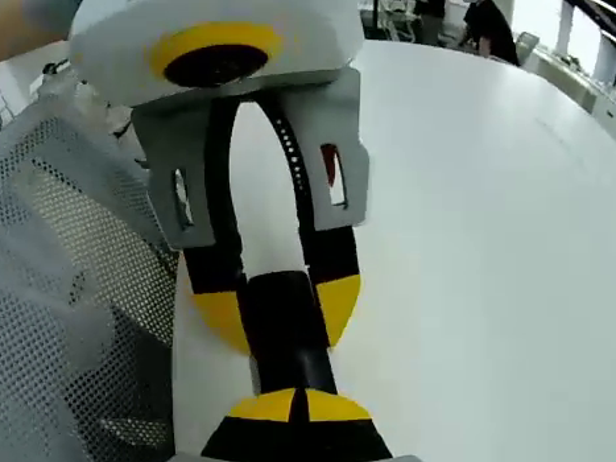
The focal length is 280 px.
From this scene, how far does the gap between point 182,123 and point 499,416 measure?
22.5 centimetres

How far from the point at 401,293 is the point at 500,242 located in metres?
0.107

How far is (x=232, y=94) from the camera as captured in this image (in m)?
0.094

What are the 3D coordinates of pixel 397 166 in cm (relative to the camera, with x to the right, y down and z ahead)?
(8.4, -6.1, 24.9)

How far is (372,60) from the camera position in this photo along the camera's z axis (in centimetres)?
48.5

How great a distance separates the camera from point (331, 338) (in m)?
0.142

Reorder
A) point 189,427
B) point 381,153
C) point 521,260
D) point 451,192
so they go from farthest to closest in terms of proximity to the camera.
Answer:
point 381,153
point 451,192
point 521,260
point 189,427

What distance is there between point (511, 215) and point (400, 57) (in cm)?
48.3

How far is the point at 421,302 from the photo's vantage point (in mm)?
164

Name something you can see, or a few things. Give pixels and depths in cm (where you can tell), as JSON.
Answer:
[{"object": "mesh chair", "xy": [17, 312]}, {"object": "remote", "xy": [292, 341], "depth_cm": 13.7}]

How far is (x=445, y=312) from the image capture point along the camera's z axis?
15.8 centimetres

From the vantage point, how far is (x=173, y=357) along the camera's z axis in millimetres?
144

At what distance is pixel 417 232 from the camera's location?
19.9 centimetres

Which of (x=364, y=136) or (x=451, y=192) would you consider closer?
(x=451, y=192)

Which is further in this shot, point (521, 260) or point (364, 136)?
point (364, 136)

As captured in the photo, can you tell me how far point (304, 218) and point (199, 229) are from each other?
0.046m

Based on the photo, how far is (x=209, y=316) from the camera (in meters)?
0.132

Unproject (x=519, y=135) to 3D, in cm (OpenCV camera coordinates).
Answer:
(31.4, -14.9, 30.9)
